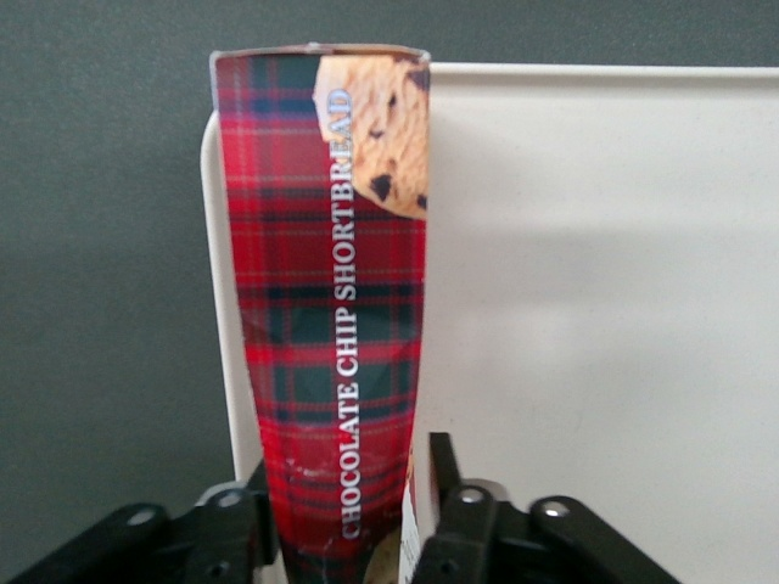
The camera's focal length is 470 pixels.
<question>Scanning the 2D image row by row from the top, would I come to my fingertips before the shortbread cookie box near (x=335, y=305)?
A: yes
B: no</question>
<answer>B</answer>
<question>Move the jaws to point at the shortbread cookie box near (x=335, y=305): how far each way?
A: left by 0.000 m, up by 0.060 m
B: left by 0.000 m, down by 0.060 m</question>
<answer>A</answer>
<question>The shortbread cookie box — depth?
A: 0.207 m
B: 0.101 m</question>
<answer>B</answer>
